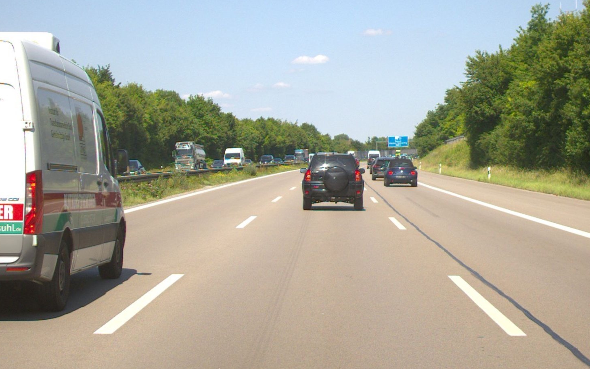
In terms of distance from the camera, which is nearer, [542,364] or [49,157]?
[542,364]

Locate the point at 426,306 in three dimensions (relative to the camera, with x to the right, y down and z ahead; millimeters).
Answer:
(1366, 1260, 14339)

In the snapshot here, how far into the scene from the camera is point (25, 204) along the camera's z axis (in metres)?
11.4

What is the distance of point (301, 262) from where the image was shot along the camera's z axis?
19.9 meters

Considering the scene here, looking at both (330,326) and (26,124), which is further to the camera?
(330,326)

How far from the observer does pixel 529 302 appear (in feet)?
48.1

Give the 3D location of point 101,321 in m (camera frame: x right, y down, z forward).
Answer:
(-1.80, 1.26, 12.90)

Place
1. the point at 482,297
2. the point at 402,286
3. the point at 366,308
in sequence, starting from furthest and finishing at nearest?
the point at 402,286 → the point at 482,297 → the point at 366,308

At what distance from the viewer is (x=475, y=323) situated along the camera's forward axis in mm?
12794

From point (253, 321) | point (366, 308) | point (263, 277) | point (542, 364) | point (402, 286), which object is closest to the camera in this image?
point (542, 364)

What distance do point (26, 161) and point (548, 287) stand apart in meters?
7.29

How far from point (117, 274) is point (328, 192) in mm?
20790

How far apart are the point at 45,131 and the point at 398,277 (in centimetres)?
655

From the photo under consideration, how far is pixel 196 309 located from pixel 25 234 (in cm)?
281

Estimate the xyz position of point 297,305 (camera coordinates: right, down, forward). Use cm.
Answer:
(2, 124, 1426)

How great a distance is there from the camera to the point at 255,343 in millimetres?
11321

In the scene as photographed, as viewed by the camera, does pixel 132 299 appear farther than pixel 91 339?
Yes

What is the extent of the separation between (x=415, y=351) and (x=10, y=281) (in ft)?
10.6

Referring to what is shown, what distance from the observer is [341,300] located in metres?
14.9

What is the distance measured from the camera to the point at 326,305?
14.2 m

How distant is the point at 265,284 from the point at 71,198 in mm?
3891

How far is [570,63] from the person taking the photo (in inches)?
2997

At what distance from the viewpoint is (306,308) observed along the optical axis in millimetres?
13958
